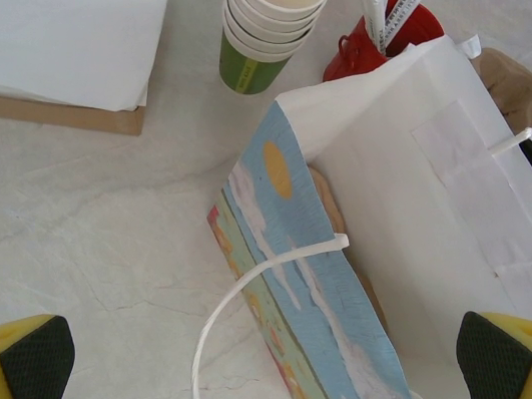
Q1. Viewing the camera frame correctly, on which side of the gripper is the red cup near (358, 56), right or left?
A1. right

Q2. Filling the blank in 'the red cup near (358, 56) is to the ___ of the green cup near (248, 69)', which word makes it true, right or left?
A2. right

